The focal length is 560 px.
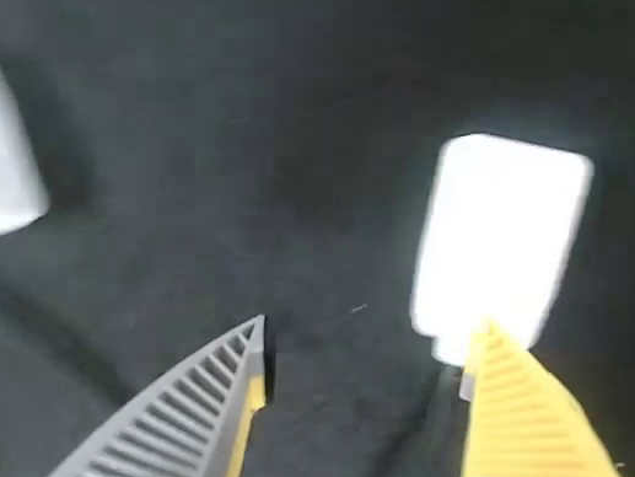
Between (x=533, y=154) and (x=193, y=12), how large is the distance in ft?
0.317

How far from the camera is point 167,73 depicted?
157mm

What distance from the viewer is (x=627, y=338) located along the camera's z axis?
0.152 metres

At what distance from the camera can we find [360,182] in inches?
6.11

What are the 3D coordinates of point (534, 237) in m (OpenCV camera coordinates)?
(0.051, 0.000, 0.134)

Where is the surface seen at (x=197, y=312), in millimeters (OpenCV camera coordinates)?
(-36, 22, 167)

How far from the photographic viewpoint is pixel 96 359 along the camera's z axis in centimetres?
17.4

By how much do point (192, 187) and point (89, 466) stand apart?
0.093 m

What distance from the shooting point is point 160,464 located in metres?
0.085

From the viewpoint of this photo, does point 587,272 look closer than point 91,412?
Yes

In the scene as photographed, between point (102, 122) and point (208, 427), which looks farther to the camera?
point (102, 122)

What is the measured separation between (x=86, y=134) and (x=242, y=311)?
6.9cm

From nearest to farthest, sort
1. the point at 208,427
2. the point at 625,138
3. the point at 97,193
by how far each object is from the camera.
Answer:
the point at 208,427 → the point at 625,138 → the point at 97,193

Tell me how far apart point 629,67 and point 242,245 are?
11.0 centimetres

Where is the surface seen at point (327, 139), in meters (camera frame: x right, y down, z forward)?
(0.003, -0.027, 0.155)

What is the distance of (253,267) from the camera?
0.163 m

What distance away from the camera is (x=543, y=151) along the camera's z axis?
12.9cm

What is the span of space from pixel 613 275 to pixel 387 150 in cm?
6.8

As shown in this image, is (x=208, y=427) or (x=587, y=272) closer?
(x=208, y=427)

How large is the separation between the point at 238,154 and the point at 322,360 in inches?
2.55

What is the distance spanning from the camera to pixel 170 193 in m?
0.163

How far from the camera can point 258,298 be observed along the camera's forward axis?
16.4cm

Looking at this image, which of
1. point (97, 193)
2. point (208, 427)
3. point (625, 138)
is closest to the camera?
point (208, 427)
